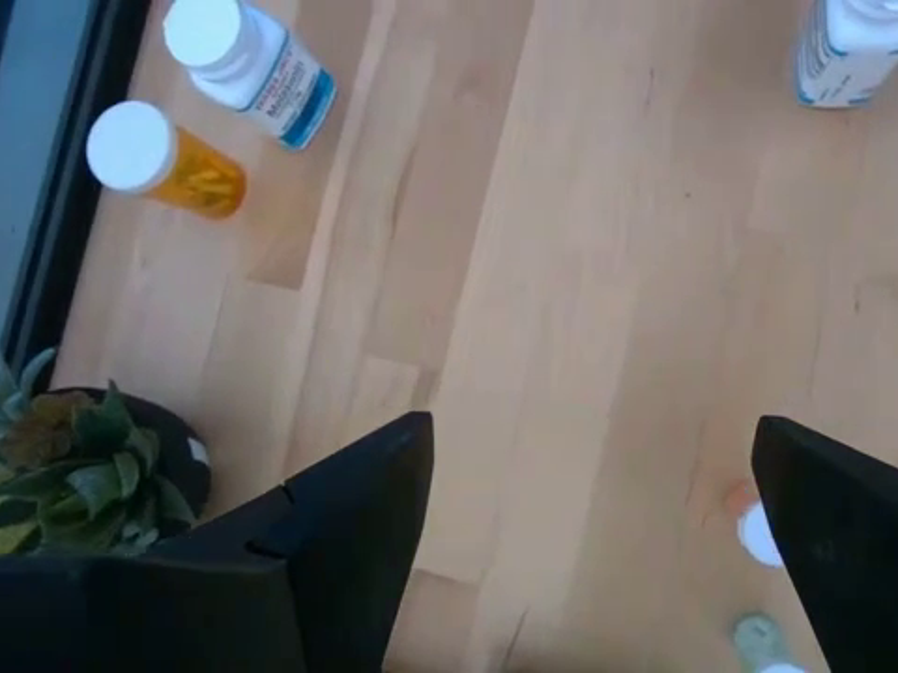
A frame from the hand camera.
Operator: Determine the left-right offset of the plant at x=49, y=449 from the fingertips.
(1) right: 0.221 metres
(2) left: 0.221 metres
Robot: 2
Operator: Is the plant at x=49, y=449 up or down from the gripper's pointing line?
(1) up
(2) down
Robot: 2
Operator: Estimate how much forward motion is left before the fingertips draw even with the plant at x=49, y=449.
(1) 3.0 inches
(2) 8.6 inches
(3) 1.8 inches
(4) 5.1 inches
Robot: 4
